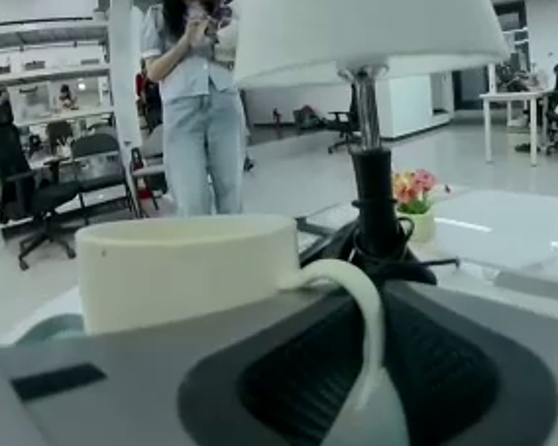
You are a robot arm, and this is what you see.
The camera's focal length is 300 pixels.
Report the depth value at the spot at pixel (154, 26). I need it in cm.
Approximately 113.3 cm.
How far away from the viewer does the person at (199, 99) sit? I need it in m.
Approximately 1.214 m.
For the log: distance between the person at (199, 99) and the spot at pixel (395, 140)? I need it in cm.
Approximately 458.6 cm.
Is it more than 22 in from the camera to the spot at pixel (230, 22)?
Yes.
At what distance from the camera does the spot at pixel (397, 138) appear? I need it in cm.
Approximately 496.0 cm.
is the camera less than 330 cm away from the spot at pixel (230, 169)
Yes.
